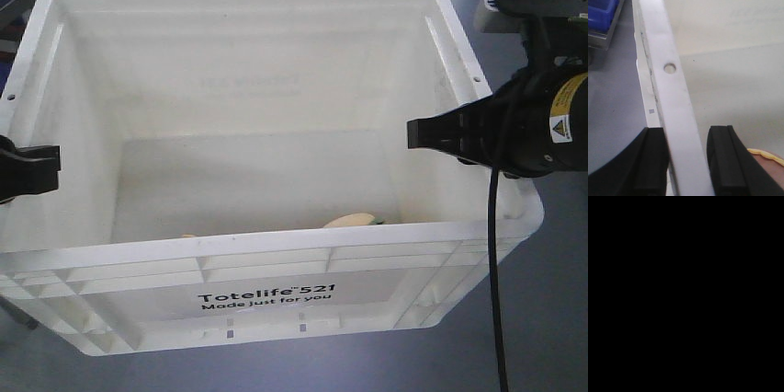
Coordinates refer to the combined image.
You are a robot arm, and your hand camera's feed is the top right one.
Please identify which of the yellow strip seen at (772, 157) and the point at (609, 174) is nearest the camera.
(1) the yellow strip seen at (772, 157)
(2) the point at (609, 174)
2
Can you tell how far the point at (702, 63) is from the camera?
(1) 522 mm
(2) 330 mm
2
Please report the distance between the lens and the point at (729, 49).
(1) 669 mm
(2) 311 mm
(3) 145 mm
2
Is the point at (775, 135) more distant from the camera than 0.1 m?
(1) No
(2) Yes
2
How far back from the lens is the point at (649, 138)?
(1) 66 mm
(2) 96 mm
2
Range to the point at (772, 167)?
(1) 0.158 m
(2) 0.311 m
2
